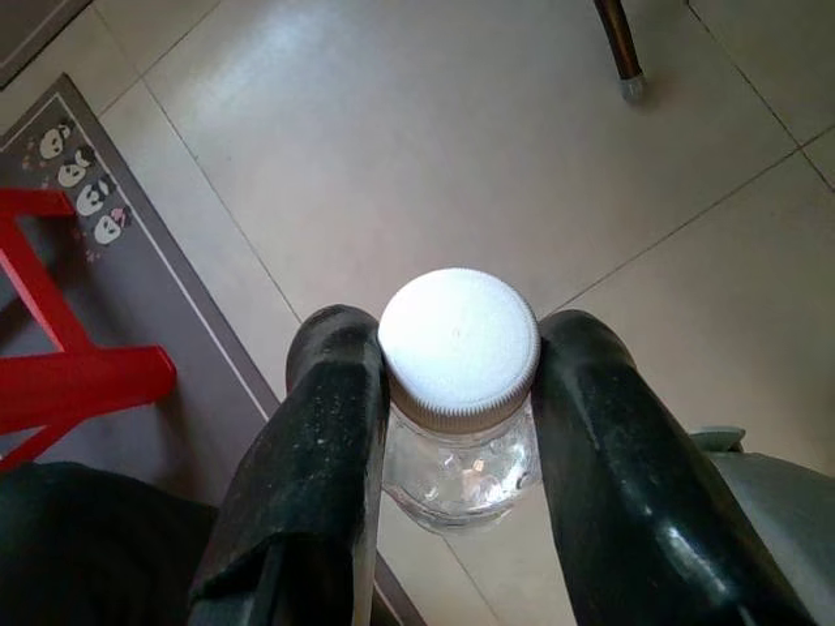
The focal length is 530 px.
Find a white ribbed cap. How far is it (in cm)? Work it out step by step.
Position in the image: (459, 335)
Opposite edges: (443, 270), (480, 429)
Span in the image = √((480 - 443)² + (429 - 270)²) = 163 px
Actual span ≈ 2.9 cm
Distance = focal length · actual span / span in the image = 530 · 2.9 / 163 = 9.4 cm
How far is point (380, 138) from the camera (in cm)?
65.7
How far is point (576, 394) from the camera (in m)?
0.072
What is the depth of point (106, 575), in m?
0.297
